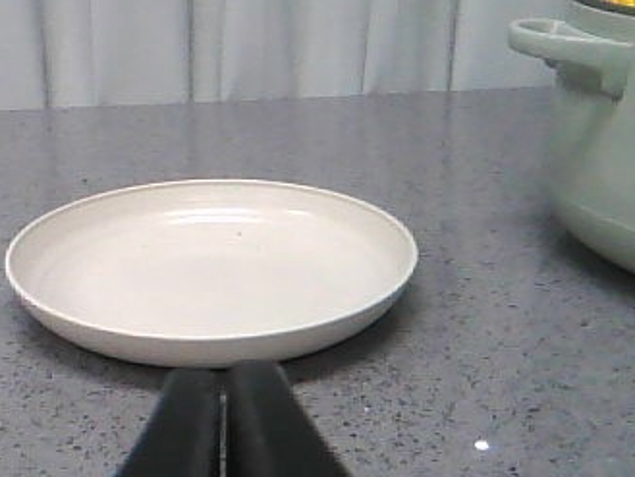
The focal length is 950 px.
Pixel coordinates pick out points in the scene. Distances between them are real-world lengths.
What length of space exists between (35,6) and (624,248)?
56.2 centimetres

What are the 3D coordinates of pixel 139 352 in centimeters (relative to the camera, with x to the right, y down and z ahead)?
(-7.1, 4.6, 38.3)

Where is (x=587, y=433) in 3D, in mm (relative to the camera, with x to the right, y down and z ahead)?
(99, 72, 375)

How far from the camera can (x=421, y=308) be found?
468 millimetres

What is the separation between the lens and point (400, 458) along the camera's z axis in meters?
0.355

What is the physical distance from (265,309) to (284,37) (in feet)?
1.544

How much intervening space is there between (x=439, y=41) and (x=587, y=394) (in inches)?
21.91

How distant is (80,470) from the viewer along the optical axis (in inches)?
13.38

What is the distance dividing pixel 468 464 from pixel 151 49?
58.5 cm

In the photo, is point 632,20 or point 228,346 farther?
point 632,20

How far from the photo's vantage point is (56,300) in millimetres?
445

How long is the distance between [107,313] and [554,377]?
0.647 ft

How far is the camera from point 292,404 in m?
0.107

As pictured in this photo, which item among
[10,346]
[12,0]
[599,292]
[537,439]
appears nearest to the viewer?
[537,439]

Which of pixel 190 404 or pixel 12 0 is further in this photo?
pixel 12 0

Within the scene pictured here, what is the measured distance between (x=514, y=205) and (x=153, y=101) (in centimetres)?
38.5

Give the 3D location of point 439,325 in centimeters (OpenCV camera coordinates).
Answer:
(5.5, 4.0, 45.3)

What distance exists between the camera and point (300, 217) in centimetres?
53.7

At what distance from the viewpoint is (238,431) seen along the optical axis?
0.327 ft

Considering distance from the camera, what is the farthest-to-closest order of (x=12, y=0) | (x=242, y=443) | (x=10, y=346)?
(x=12, y=0)
(x=10, y=346)
(x=242, y=443)

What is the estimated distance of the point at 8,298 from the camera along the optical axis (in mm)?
467

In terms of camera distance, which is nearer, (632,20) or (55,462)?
(55,462)

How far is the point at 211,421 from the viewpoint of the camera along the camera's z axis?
10.1 cm
